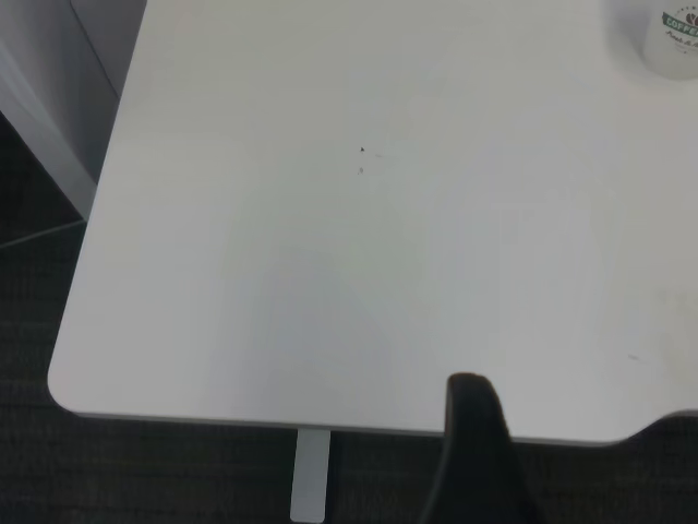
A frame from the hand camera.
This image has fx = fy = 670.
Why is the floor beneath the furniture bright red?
It isn't red; the floor is dark, nearly black.
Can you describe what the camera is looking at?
The camera looks down at a mostly empty white tabletop with rounded corners and a few small dark marks on it. A white paper coffee cup is partly visible at the top right, and the floor around the table is dark. Dark shapes, probably parts of the gripper, poke in along the bottom edge.
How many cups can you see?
There is one cup in view.
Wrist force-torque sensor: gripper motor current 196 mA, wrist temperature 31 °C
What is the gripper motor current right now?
The gripper motor current is 196 mA.
What is the distance between the camera and the cup near (x=669, y=35)?
About 22.3 inches.
